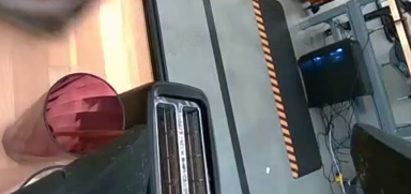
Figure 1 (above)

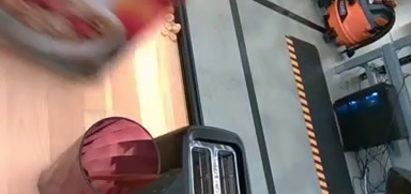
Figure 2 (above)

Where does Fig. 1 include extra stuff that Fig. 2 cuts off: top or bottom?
bottom
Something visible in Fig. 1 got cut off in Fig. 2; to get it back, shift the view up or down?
down
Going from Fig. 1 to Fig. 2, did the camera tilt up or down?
up
